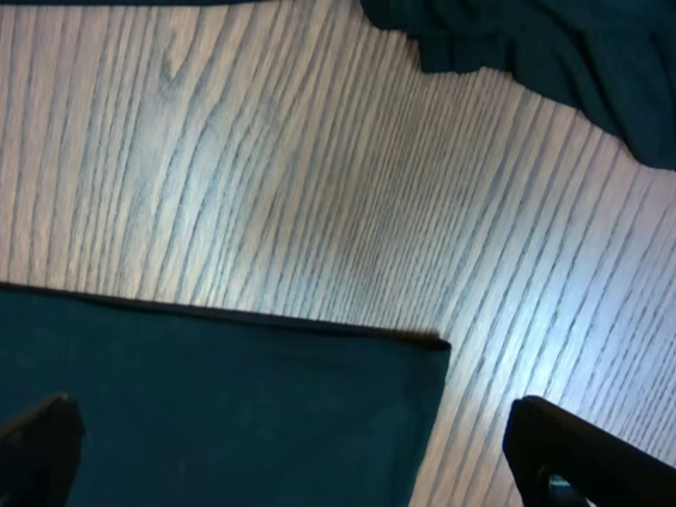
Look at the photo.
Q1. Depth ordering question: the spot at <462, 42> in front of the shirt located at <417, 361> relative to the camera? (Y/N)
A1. Y

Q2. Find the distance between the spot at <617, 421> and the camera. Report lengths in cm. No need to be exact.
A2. I'd say 26 cm.

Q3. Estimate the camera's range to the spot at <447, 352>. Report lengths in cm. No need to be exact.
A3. It's roughly 25 cm from the lens.

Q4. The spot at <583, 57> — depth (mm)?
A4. 208 mm.

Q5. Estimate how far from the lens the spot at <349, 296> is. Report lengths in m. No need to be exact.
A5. The depth is 0.24 m.

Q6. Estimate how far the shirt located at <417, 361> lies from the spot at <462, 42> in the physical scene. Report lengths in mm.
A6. It's about 153 mm.

